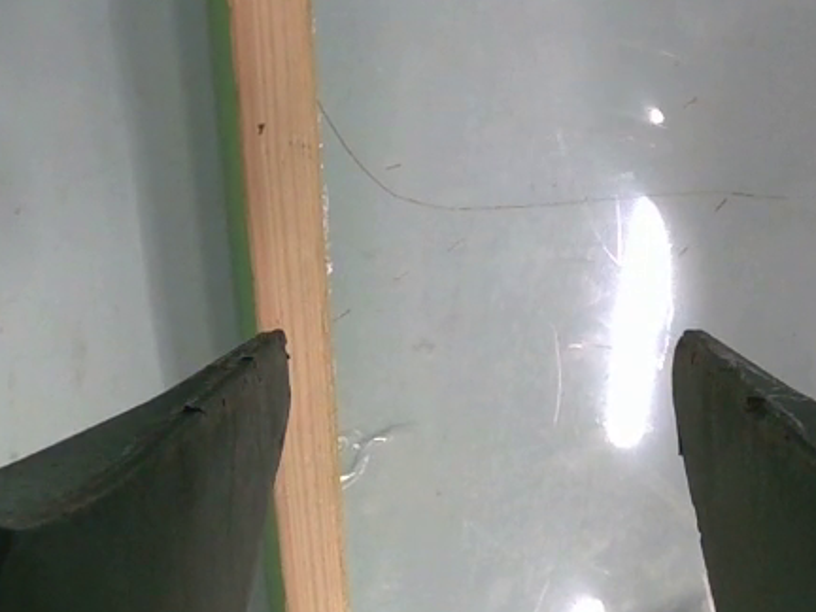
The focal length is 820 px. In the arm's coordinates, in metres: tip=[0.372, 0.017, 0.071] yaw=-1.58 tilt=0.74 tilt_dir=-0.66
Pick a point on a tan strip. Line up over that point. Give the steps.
Tan strip: at (272, 204)
Spot straight below the gripper: (360, 260)
Error right in the picture ≈ -0.021 m
Error up in the picture ≈ 0.018 m
Picture right, in the arm's axes = (cos(yaw), sin(yaw)) = (cos(-1.58), sin(-1.58)) = (-0.009, -1.000)
Picture up, in the arm's axes = (-sin(yaw), cos(yaw)) = (1.000, -0.009)
Move = error right × picture right + error up × picture up = -0.021 × (-0.009, -1.000) + 0.018 × (1.000, -0.009) = (0.018, 0.021) m
Target = tip + move = (0.372, 0.017) + (0.018, 0.021) = (0.390, 0.038) m
Length of the move = √(0.018² + 0.021²) = 0.028 m
Lined up before the move (within 0.02 m)? 0.028 ≥ 0.02, so no
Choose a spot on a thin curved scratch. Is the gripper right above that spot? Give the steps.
Thin curved scratch: at (601, 199)
Spot straight below the gripper: (360, 260)
Error right in the picture ≈ 0.074 m
Error up in the picture ≈ 0.006 m
Picture right, in the arm's axes = (cos(yaw), sin(yaw)) = (cos(-1.58), sin(-1.58)) = (-0.009, -1.000)
Picture up, in the arm's axes = (-sin(yaw), cos(yaw)) = (1.000, -0.009)
Move = error right × picture right + error up × picture up = 0.074 × (-0.009, -1.000) + 0.006 × (1.000, -0.009) = (0.005, -0.074) m
Target = tip + move = (0.372, 0.017) + (0.005, -0.074) = (0.377, -0.057) m
Length of the move = √(0.005² + (-0.074)²) = 0.074 m
Lined up (within 0.02 m)? 0.074 ≥ 0.02, so no
